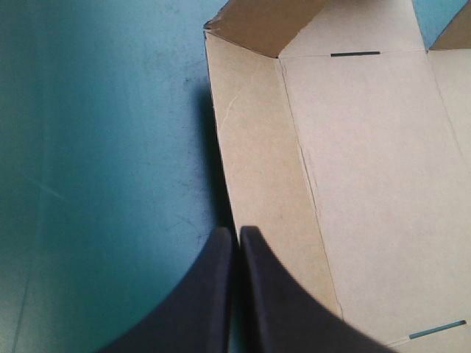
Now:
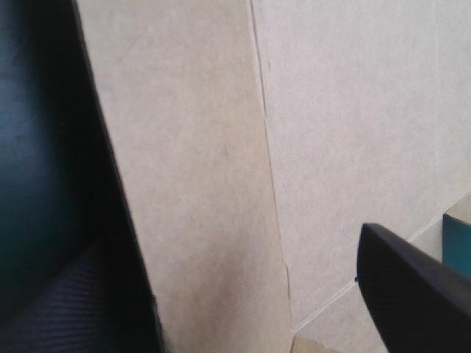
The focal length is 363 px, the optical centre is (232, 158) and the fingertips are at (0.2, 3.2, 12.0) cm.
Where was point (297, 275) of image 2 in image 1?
[350, 315]
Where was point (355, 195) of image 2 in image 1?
[398, 269]
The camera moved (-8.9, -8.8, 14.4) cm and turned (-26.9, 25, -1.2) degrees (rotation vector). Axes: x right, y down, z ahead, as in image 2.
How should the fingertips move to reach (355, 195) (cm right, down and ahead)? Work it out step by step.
Match in image 1: (398, 269)
Lens distortion: small
Without the rotation = (398, 269) rotated by (26.9, -25, 1.2) degrees = (224, 92)
Shift in x = 224 - 355 = -131 px
Pixels from centre = 224 - 232 = -8 px
Depth = (focal length * move right - pixels from centre * move ahead) / shift = (363 * (-8.9) - (-8) * 14.4) / (-131) = (-3230.7 - (-115.2)) / (-131) = -3115.5 / (-131) = 23.8 cm
Right of the camera = (x - centre x) * depth / focal length = (355 - 232) * 23.8 / 363 = 8.1 cm
Down from the camera = (y - centre y) * depth / focal length = (195 - 158) * 23.8 / 363 = 2.4 cm
Offset = (right, down, depth) - fingertips = (8.1, 2.4, 23.8) - (0.2, 3.2, 12.0) = (7.9, -0.8, 11.8) cm
Would closing now pinch that exact spot? no
